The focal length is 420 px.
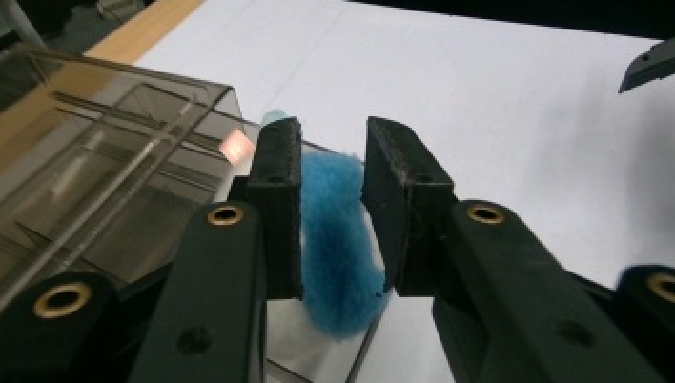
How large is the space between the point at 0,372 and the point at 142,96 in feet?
0.517

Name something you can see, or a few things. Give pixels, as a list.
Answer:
- clear divided box (69, 181)

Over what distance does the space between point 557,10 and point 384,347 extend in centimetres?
41.9

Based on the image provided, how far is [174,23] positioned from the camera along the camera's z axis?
1.399 ft

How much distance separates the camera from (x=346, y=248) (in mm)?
104

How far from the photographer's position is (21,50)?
19.3 cm

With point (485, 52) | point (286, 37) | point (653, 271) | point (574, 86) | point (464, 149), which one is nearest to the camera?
point (653, 271)

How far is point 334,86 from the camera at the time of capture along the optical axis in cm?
32.7

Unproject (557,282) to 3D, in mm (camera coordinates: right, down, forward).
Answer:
(33, 14, 64)

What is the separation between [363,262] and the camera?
0.342ft

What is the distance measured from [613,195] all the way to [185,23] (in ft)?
1.256

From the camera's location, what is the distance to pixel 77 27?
5.026ft

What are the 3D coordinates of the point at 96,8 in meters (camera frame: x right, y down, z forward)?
(-0.972, -0.738, 1.580)

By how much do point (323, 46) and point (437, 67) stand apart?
10.1 centimetres

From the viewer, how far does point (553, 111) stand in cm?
30.0

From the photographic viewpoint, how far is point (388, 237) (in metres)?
0.096

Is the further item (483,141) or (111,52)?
(111,52)

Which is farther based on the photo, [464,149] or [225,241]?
[464,149]
